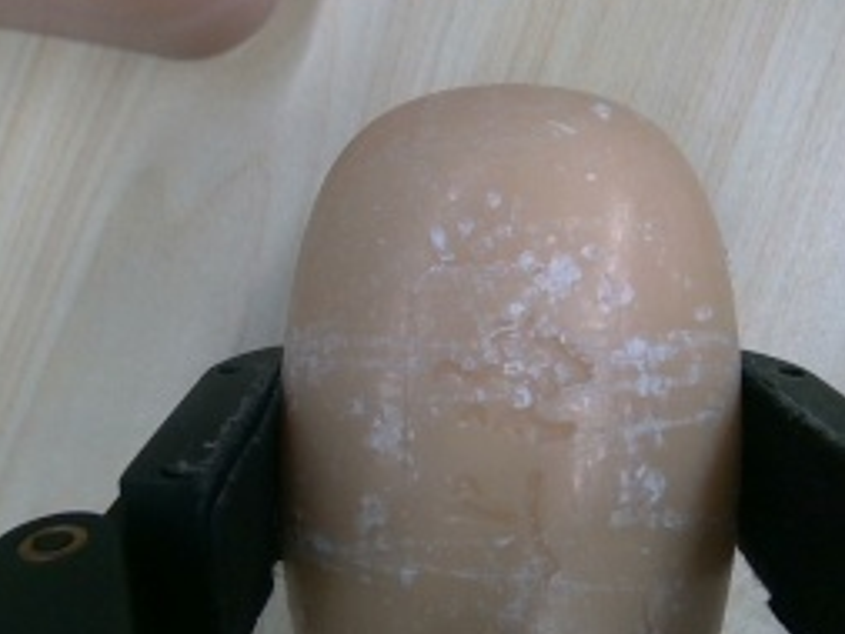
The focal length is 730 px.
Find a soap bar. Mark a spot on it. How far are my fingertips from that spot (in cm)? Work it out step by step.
Where the fingertips would meet: pixel (499, 402), depth: about 11.4 cm
Soap bar: pixel (512, 332), depth: about 7.4 cm
Ahead = object depth - fingertip depth = 7.4 - 11.4 = -4.0 cm
Right of the fingertips: about -0.2 cm
Down from the fingertips: about -1.0 cm
Distance = sqrt(ahead^2 + right^2 + down^2) = sqrt((-4.0)^2 + (-0.2)^2 + (-1.0)^2) = 4.1 cm
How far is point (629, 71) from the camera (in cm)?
14.2
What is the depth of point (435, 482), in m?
0.073
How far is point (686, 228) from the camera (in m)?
0.081
